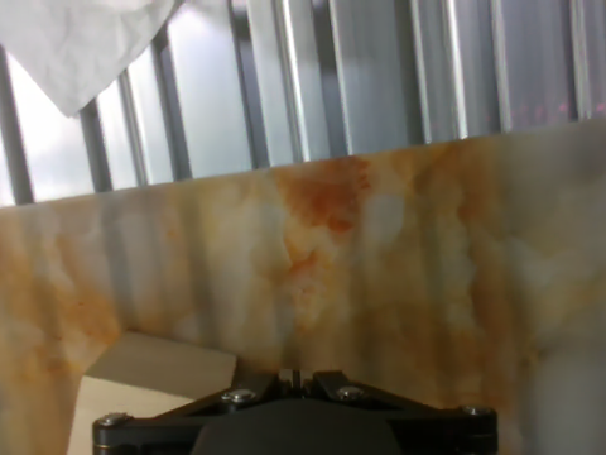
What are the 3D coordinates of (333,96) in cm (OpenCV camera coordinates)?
(1.5, -6.5, 28.4)

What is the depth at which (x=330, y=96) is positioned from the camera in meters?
0.28

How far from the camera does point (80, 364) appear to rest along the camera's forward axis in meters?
0.30

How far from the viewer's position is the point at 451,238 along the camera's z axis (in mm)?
291

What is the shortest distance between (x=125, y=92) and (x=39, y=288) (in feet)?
0.36

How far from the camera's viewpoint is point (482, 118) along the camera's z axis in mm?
285

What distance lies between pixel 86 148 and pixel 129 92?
0.116ft

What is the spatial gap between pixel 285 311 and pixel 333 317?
0.083 ft

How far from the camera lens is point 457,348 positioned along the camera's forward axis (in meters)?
0.30

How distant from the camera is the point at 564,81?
283mm

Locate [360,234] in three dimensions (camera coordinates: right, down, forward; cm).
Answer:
(2.9, 0.4, 29.0)

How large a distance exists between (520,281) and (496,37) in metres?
0.12

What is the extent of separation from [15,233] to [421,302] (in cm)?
20.9

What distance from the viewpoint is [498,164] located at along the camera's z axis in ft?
0.94

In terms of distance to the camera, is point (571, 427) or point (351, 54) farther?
point (571, 427)

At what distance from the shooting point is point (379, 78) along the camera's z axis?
28.3 centimetres

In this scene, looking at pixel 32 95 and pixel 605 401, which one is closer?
pixel 32 95

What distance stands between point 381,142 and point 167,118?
108mm

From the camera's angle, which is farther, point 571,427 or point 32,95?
point 571,427

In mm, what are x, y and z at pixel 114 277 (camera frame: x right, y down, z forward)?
(-97, 26, 293)

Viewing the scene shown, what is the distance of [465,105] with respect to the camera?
0.28 metres
